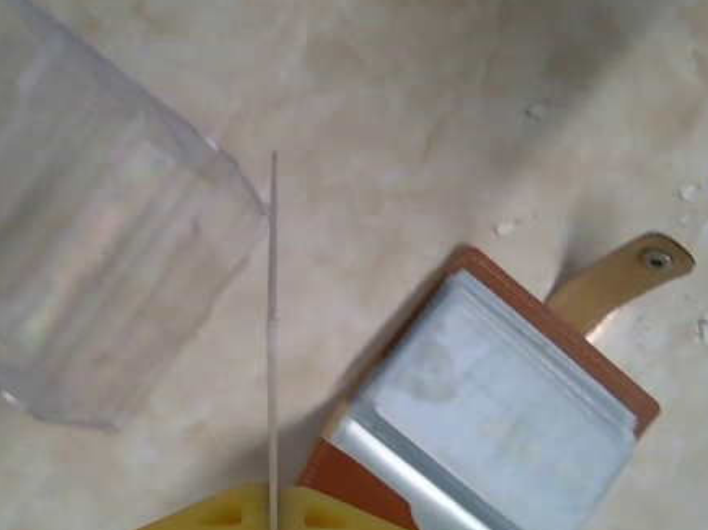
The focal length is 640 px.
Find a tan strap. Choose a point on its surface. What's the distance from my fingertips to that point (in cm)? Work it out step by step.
Where the fingertips would meet: pixel (275, 520), depth ≈ 9.4 cm
Tan strap: pixel (651, 260), depth ≈ 23.3 cm
Ahead = object depth − fingertip depth = 23.3 − 9.4 = 13.9 cm
Right of the fingertips ≈ 13.9 cm
Down from the fingertips ≈ -4.4 cm
Straight-line distance = √(ahead² + right² + down²) = √(13.9² + 13.9² + (-4.4)²) = 20.1 cm
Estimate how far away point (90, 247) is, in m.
0.25
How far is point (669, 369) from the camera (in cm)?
26.3
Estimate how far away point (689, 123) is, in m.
0.27
